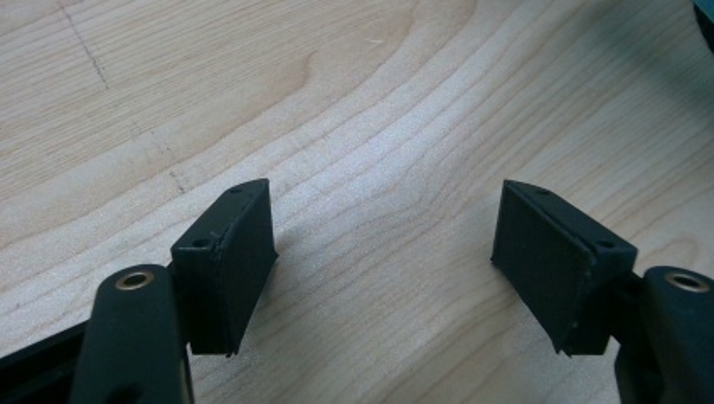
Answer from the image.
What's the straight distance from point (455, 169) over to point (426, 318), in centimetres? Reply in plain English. Point (455, 169) and point (426, 318) sit about 5.1 cm from each other.
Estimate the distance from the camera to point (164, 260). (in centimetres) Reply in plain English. Measured from the camera, point (164, 260) is 10.9 cm away.
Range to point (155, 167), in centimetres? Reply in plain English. The scene depth at point (155, 167) is 12.3 cm.
